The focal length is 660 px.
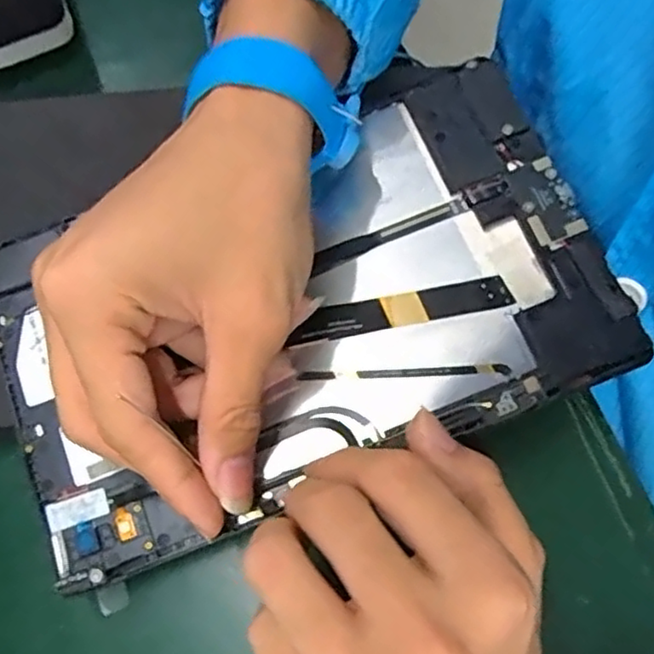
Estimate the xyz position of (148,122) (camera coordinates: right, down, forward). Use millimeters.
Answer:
(-83, -93, 320)

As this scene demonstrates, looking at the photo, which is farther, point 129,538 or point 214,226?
point 129,538

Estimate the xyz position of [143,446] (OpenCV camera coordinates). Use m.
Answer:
(-0.058, 0.039, 0.207)

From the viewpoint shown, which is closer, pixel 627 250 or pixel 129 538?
pixel 129 538

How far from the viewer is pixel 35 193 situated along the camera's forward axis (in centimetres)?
31.9

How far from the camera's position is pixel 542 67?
1.059 ft

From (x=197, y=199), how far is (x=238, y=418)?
0.237 feet

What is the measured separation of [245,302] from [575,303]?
0.132m

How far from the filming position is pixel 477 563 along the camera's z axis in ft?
0.563

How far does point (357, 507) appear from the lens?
0.614 ft

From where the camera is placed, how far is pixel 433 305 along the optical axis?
264 mm

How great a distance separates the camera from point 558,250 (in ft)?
0.875

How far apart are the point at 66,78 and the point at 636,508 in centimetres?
33.7

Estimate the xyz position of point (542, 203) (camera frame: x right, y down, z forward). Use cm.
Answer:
(8.7, -4.8, 27.3)

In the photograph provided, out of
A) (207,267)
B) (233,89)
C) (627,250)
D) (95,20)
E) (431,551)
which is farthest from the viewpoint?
(95,20)

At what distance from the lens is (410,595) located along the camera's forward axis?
167 millimetres

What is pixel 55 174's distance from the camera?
32.0cm

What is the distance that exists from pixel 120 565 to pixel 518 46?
0.297 metres

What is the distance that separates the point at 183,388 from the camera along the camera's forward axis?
0.242 meters

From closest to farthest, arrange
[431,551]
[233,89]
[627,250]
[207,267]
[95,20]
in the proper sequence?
[431,551] < [207,267] < [233,89] < [627,250] < [95,20]

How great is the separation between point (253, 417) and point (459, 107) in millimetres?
165

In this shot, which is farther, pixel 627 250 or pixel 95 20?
pixel 95 20

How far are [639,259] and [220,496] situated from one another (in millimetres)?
209
